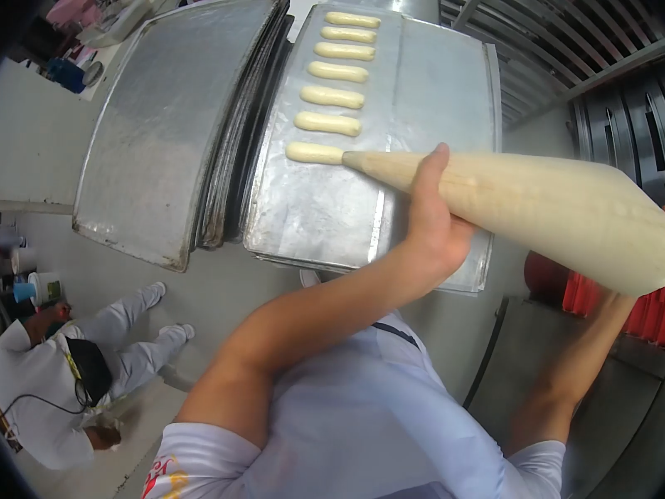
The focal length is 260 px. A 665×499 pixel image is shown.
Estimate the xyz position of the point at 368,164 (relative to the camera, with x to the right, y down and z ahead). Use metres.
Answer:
(0.041, -0.098, 0.283)

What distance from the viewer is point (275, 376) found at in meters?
0.281

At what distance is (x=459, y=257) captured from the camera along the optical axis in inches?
9.37

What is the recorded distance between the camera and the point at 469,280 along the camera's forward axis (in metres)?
0.314

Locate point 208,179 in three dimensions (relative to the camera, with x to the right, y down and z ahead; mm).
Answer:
(-159, -89, 292)

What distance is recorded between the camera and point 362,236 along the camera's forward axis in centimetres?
32.5

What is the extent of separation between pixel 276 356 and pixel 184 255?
0.163 meters

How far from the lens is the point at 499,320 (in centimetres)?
131.3

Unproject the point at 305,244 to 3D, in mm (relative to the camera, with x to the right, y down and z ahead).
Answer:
(-35, -7, 331)

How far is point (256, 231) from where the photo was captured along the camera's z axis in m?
0.318

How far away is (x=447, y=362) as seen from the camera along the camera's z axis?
1331 millimetres

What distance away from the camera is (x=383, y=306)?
25.3 cm

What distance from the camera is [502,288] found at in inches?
52.95

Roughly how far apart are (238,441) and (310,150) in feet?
1.068
